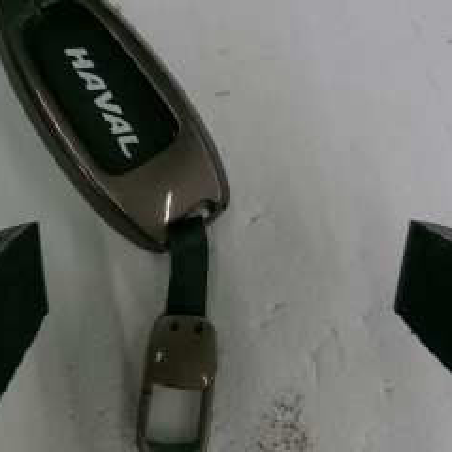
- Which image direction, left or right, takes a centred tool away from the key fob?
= right
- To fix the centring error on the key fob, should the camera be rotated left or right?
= left
